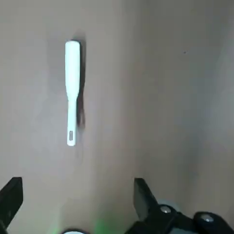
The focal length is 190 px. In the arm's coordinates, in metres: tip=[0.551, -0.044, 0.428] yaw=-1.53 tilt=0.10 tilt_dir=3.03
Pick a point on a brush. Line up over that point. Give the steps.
Brush: pixel (72, 92)
Where the gripper would land: (91, 105)
Offset right in the picture ≈ -0.050 m
Offset up in the picture ≈ 0.042 m
Picture right, in the arm's axes = (cos(yaw), sin(yaw)) = (cos(-1.53), sin(-1.53)) = (0.041, -0.999)
Picture up, in the arm's axes = (-sin(yaw), cos(yaw)) = (0.999, 0.041)
Move = offset right × picture right + offset up × picture up = -0.050 × (0.041, -0.999) + 0.042 × (0.999, 0.041) = (0.040, 0.052) m
New position = tip + move = (0.551, -0.044) + (0.040, 0.052) = (0.591, 0.008) m
Distance to move = √(0.040² + 0.052²) = 0.066 m
Already lined up (within 0.02 m)? 0.066 ≥ 0.02, so no
